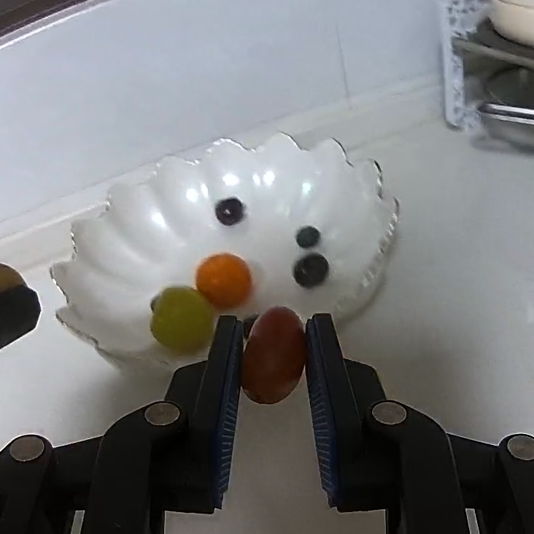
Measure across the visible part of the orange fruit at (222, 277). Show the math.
True size ≈ 4.6 cm
Opposite edges: (205, 259), (246, 302)
Size in the image = √((246 − 205)² + (302 − 259)²) = 59 px
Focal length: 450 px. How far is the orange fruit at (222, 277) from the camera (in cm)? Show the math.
Depth = focal length × true size ÷ size in the image = 450 × 4.6 ÷ 59 = 35.1 cm
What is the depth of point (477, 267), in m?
0.341
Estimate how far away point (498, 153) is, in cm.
47.3
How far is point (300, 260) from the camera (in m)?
0.352
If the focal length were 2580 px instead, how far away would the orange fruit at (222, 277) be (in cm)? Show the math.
Depth = focal length × true size ÷ size in the image = 2580 × 4.6 ÷ 59 = 201.2 cm
